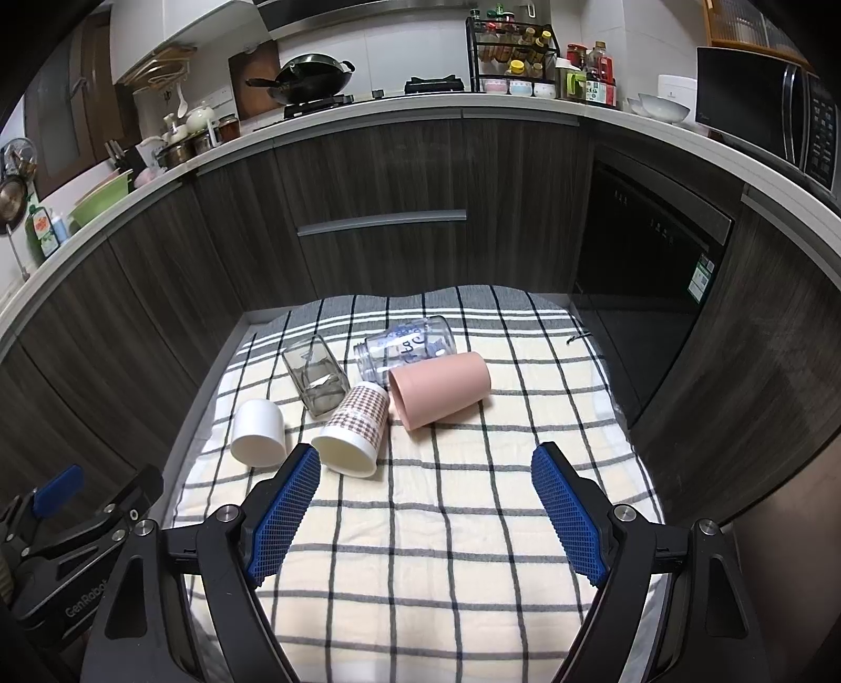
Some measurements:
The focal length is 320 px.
Euclidean distance the cloth near <424, 570> to the paper cup near <346, 444>: 14.8 cm
the cloth near <424, 570> or the pink cup near <430, 390> nearer camera: the cloth
the pink cup near <430, 390> width: 6.6 cm
the pink cup near <430, 390> estimated length: 11.9 cm
estimated depth of the paper cup near <346, 444>: 30.4 cm
